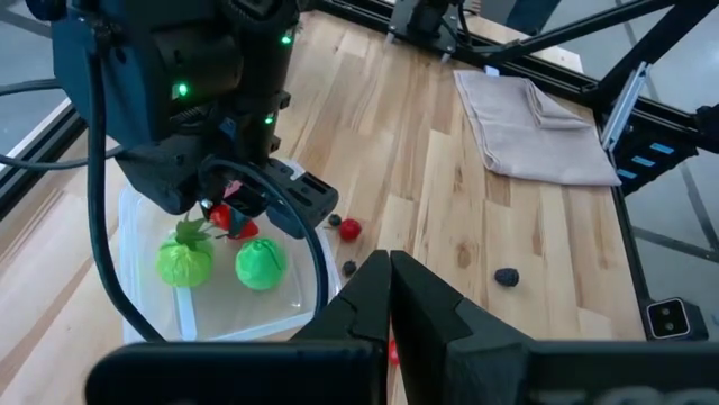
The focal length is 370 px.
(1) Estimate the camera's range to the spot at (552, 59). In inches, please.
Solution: 30.5
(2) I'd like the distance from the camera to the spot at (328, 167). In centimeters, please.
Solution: 48.6
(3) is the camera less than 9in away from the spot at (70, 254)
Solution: no
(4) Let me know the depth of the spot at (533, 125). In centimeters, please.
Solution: 64.8
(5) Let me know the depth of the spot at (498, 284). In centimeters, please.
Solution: 45.6
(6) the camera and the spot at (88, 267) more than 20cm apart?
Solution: yes
